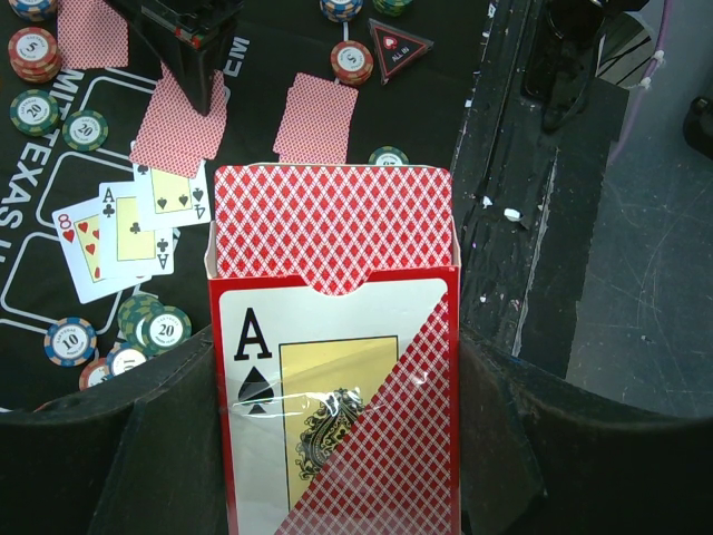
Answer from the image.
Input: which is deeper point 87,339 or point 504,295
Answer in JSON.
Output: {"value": "point 504,295"}
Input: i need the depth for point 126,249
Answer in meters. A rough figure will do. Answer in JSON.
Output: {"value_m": 0.39}
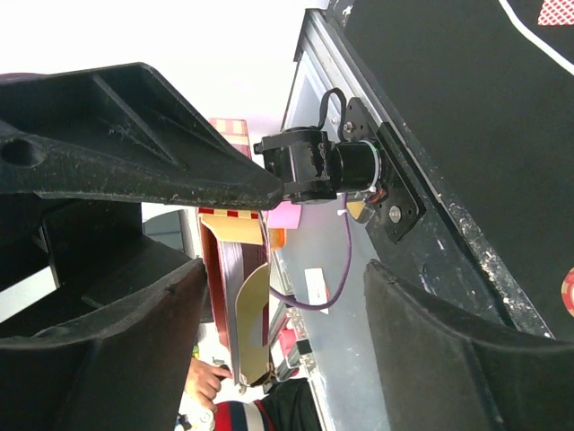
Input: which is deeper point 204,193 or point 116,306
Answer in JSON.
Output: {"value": "point 204,193"}
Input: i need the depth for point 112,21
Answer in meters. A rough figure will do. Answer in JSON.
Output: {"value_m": 0.51}
